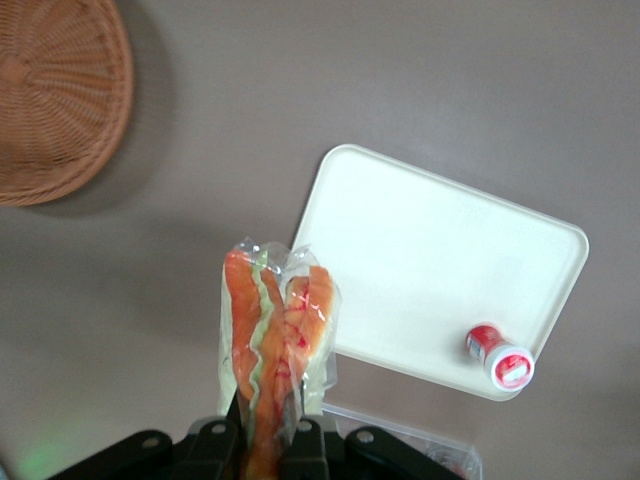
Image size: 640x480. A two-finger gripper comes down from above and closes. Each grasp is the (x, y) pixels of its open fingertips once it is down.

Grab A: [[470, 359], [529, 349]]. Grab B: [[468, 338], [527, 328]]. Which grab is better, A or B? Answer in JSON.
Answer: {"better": "A", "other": "slips"}

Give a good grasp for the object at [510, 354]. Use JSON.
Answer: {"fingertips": [[478, 378], [523, 337]]}

